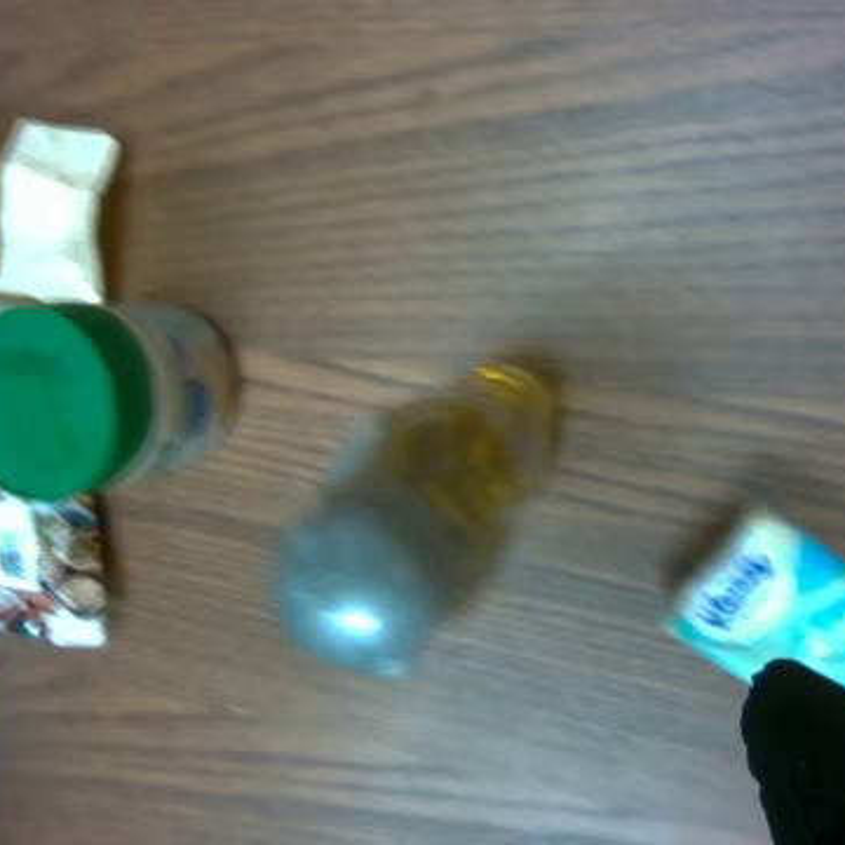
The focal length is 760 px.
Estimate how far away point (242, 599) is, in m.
0.332
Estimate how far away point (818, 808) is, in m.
0.083
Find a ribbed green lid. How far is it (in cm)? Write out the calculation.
Pixel: (55, 372)
Edge pixels: (55, 306), (55, 498)
Span in pixels = 498 - 306 = 192 px
True span ~ 6.3 cm
Distance = focal length * true span / span in pixels = 760 * 6.3 / 192 = 24.9 cm
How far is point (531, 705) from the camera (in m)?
0.298
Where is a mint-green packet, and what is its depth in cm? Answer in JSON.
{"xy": [775, 602], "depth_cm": 23.9}
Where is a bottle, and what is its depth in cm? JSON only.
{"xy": [388, 552], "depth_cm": 13.2}
